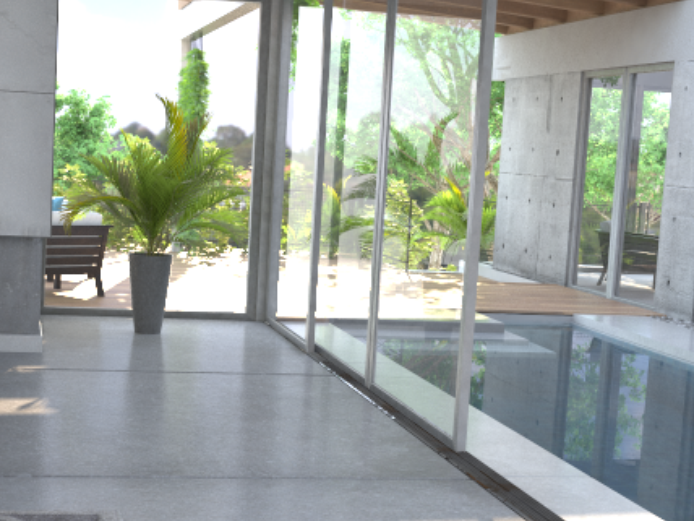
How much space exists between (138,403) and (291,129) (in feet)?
12.5

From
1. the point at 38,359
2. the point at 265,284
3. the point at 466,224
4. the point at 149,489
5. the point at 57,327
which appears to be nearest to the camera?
the point at 149,489

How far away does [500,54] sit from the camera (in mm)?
19390

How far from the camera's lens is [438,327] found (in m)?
7.47

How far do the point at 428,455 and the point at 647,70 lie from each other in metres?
8.89

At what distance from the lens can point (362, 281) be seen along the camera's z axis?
9115mm

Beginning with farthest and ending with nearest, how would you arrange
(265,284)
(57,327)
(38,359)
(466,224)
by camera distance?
(265,284), (57,327), (38,359), (466,224)

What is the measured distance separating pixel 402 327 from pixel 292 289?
2.85 meters

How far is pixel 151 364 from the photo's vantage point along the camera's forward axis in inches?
367

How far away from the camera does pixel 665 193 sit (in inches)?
564

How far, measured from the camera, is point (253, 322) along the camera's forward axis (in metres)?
11.9

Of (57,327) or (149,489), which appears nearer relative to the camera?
(149,489)

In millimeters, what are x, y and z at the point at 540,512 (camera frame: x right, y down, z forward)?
(805, 1045, 5946)

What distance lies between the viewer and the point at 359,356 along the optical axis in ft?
29.9

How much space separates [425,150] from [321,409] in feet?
5.10

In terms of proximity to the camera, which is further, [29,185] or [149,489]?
[29,185]

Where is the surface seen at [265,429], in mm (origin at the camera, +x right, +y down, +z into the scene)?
(-423, 872, 7390)

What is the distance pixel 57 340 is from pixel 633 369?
428 centimetres

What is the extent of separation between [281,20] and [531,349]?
334 cm

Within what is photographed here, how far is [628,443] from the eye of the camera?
25.9 feet

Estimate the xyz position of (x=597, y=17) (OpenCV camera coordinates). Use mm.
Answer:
(2825, -2737, 16475)

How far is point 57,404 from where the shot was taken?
7.72 metres

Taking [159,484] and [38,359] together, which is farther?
[38,359]
